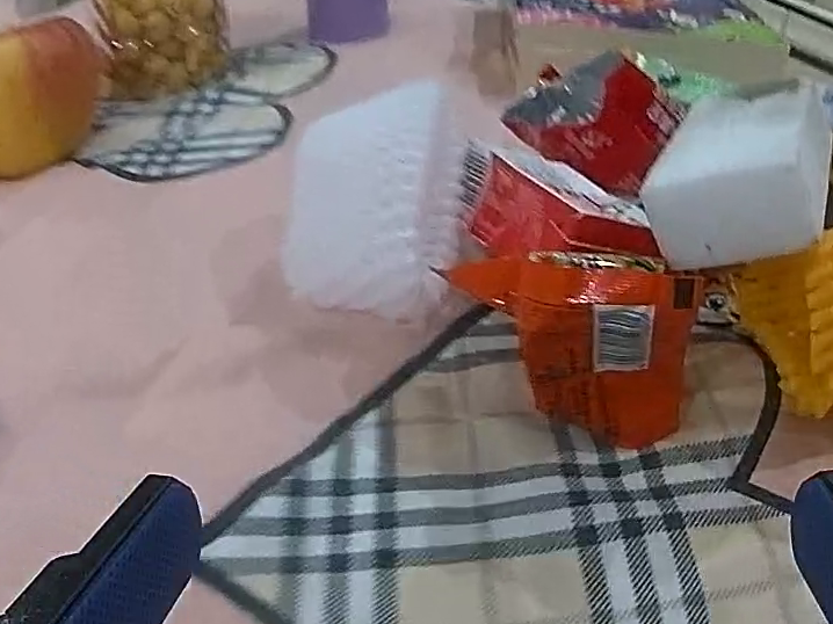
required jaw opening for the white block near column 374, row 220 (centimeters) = 5.6
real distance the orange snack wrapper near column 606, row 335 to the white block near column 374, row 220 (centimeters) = 8.1
